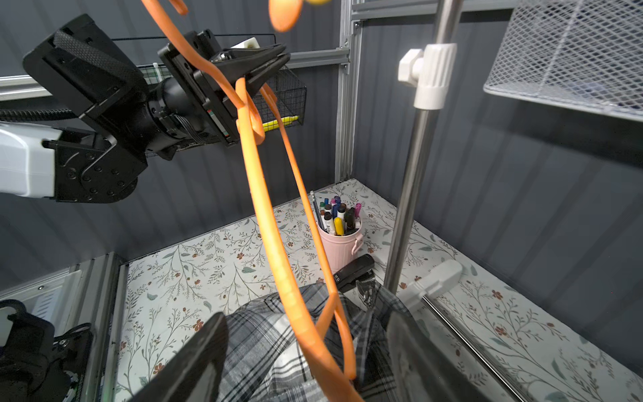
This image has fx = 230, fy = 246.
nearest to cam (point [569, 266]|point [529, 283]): Point [569, 266]
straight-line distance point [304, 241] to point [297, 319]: 51.3 cm
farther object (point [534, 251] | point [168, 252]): Point [168, 252]
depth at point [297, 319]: 7.9 cm
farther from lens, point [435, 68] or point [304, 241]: Point [304, 241]
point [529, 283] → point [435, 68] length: 47.4 cm
